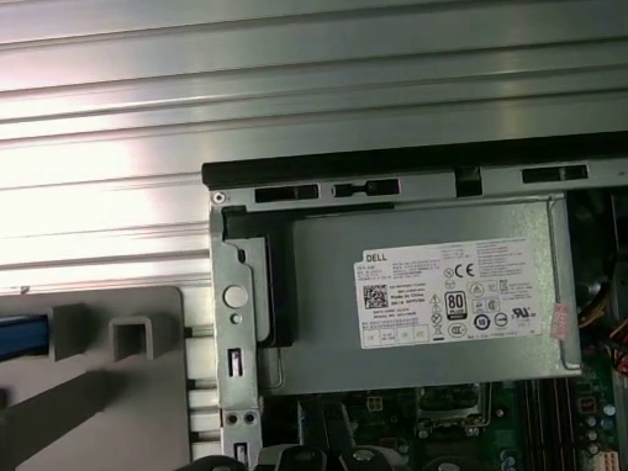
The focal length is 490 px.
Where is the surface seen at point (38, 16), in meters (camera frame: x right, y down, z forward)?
(-0.226, -0.180, 0.387)

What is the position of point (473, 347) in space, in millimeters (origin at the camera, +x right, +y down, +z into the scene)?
(68, 48, 212)

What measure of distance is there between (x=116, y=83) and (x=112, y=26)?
47mm

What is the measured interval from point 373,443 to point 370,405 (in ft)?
0.094

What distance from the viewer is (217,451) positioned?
365 millimetres

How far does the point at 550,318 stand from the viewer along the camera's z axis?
213 millimetres

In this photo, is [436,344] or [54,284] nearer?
[436,344]

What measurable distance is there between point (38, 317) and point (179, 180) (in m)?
0.141

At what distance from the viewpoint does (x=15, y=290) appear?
37.5 cm

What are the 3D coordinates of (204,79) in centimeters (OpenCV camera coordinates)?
(-8.7, -12.4, 38.3)

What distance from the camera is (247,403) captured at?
197mm

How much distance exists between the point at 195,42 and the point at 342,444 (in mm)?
347

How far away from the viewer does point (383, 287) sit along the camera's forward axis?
21.4 centimetres

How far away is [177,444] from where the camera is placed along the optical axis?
0.361 metres

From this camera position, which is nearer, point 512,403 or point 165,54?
point 512,403

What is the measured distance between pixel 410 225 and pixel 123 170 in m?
0.258

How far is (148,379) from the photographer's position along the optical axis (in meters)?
0.364

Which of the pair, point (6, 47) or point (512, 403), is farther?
point (6, 47)

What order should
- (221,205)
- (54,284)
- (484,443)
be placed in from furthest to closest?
(54,284) > (484,443) > (221,205)

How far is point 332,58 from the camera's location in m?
0.384

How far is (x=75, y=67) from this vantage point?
0.385 m

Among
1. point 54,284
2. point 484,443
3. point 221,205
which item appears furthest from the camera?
point 54,284

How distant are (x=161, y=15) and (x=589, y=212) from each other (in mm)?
357
